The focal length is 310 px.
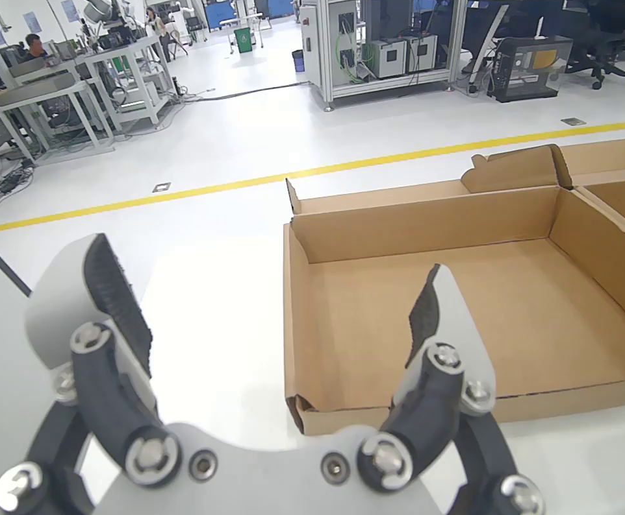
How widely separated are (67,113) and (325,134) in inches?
127.09

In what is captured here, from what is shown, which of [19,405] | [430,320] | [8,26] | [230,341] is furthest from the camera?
[8,26]

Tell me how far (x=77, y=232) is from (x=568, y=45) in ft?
13.093

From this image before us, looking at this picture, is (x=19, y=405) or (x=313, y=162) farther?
(x=313, y=162)

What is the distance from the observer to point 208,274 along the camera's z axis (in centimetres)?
40.9

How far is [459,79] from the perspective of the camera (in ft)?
10.332

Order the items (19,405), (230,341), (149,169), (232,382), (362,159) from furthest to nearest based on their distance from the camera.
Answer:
(149,169), (362,159), (19,405), (230,341), (232,382)

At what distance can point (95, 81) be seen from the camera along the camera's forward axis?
9.547ft

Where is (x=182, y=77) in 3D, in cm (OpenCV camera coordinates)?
(-200.4, -281.3, 446.9)

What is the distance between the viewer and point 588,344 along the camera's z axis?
0.961 ft

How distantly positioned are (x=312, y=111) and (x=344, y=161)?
1086mm

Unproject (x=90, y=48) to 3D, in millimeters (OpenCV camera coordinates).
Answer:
(-2397, -2296, 2918)

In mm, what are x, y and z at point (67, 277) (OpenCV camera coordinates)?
(-69, 6, 79)

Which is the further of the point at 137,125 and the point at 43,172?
the point at 137,125

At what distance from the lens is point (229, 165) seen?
92.82 inches

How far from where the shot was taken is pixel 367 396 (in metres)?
0.273

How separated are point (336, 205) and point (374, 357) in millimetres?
353

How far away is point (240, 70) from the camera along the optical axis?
4473 millimetres

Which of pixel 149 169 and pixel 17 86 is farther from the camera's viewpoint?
pixel 17 86

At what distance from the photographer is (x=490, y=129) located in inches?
92.34

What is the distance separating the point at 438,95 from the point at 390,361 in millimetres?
3269

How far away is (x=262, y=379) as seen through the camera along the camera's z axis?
0.988 feet

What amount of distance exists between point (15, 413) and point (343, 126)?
2720 mm
